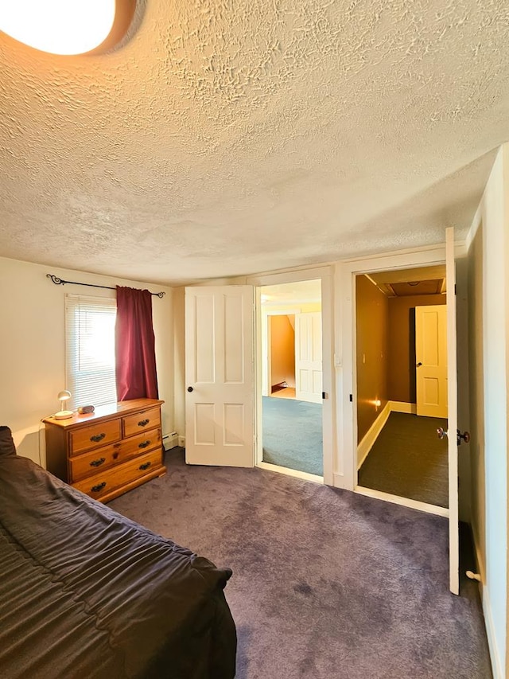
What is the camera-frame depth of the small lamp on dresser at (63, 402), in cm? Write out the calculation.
Opposite edges: (63, 390), (63, 419)
Physical size parallel to the image plane ≈ 26.7 cm
Size in pixels = 419 - 390 = 29 px
Focal length ≈ 280 px
Depth = focal length · physical size / size in pixels = 280 · 26.7 / 29 = 257.8 cm
